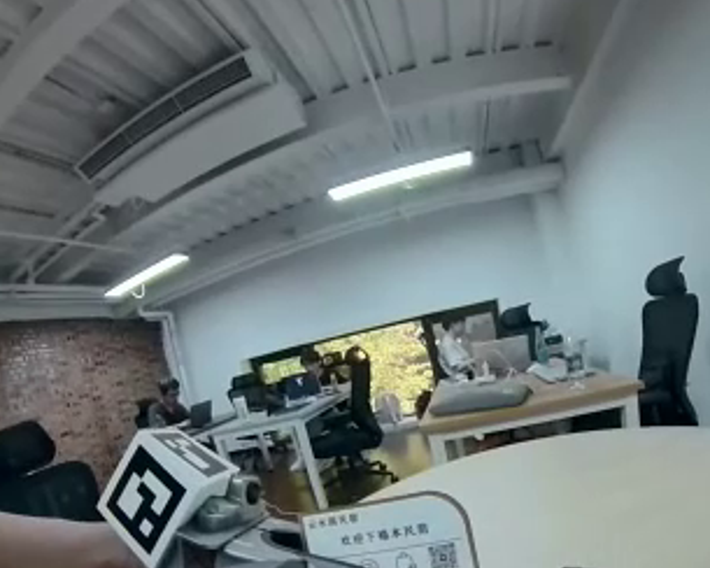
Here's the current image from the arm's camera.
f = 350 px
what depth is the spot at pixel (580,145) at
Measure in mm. around 2593 millimeters
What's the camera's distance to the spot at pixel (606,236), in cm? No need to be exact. around 242 centimeters
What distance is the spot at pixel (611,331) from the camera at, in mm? around 2522 millimeters
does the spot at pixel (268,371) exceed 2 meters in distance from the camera yes
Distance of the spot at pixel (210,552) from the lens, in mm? around 165 millimeters
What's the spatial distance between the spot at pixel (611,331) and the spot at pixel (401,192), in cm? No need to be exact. around 244 centimeters
